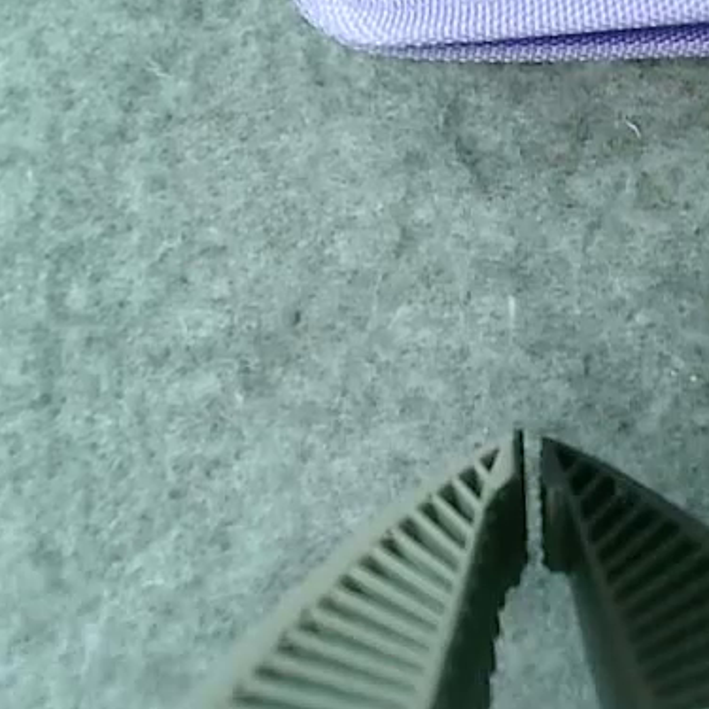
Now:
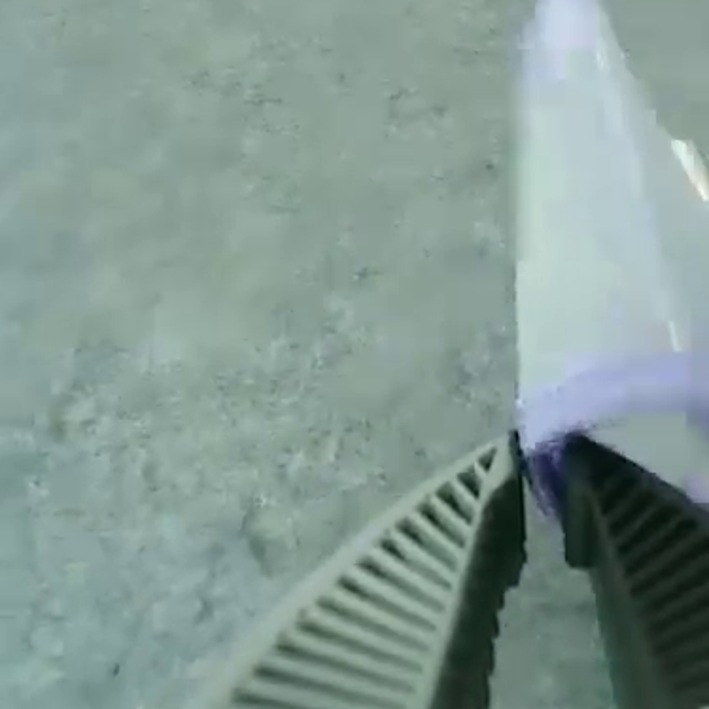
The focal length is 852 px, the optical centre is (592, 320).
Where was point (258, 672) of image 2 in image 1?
on the gripper
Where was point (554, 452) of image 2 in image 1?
moved
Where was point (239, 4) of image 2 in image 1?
out of view
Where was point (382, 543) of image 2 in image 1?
on the gripper
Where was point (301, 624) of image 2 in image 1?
on the gripper
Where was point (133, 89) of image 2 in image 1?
out of view
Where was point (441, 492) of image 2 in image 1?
on the gripper
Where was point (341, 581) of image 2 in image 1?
on the gripper
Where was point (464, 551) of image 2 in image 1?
on the gripper
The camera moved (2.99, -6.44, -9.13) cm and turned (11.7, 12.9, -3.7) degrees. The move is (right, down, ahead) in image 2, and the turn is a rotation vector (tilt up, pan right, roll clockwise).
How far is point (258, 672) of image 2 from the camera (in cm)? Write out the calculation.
Same point in image 1: it moves with the camera, so can't triangulate
Depth by eye ≈ 8.1 cm
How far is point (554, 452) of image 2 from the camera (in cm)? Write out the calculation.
Same point in image 1: it moved, so can't triangulate
Depth by eye ≈ 12.0 cm
